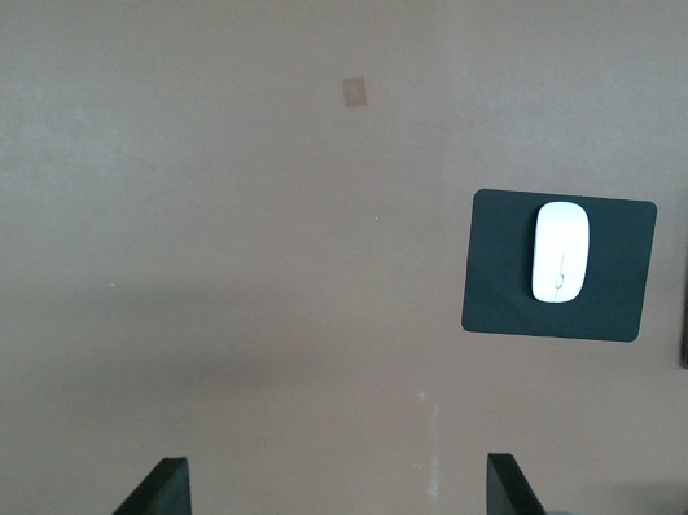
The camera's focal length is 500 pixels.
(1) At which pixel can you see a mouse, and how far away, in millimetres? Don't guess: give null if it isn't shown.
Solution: 561,251, 535 mm
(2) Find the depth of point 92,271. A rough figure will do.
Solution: Approx. 582 mm.
